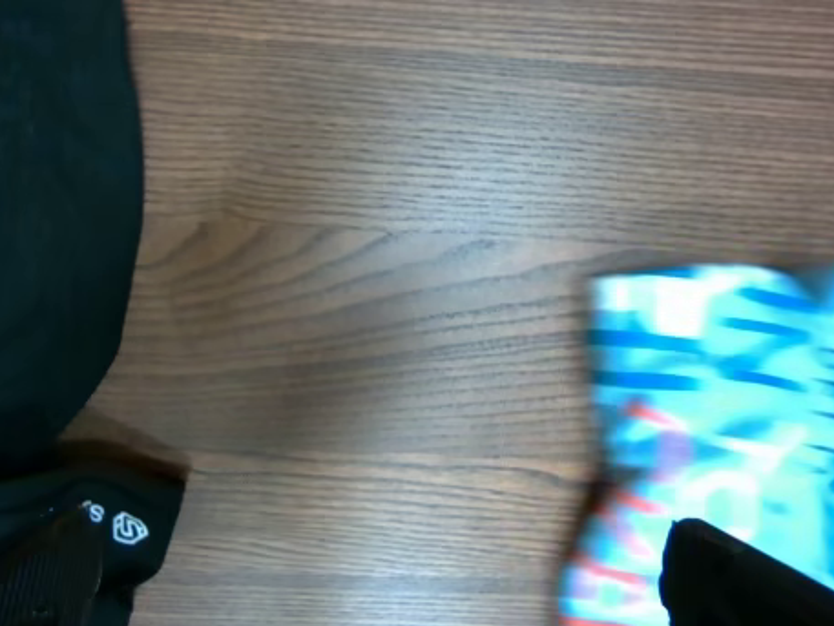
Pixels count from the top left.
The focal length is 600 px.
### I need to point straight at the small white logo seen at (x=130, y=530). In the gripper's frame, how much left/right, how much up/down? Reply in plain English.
Move the gripper 13.4 centimetres left and 15.8 centimetres down.

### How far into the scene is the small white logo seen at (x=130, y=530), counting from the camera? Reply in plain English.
Maybe 31.0 centimetres.

